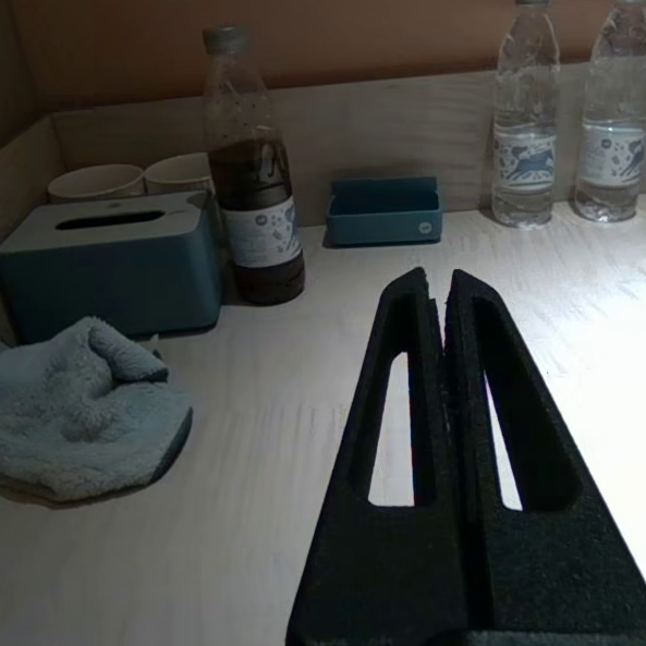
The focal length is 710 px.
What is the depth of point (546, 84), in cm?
67.0
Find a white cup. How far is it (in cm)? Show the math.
Location: (113, 180)
Edges: (46, 187), (143, 178)
Apparent span = √((143 - 46)² + (187 - 178)²) = 97 px
True span ≈ 8.6 cm
Distance = focal length × true span / apparent span = 710 × 8.6 / 97 = 62.9 cm
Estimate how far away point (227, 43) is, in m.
0.523
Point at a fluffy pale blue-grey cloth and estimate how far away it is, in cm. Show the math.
Location: (70, 409)
Edges: (62, 331), (71, 500)
Apparent span = √((71 - 62)² + (500 - 331)²) = 169 px
True span ≈ 10.9 cm
Distance = focal length × true span / apparent span = 710 × 10.9 / 169 = 45.8 cm
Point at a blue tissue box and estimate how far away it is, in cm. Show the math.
Location: (385, 210)
Edges: (327, 213), (440, 209)
Apparent span = √((440 - 327)² + (213 - 209)²) = 113 px
True span ≈ 11.8 cm
Distance = focal length × true span / apparent span = 710 × 11.8 / 113 = 74.1 cm
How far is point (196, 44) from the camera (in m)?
0.685
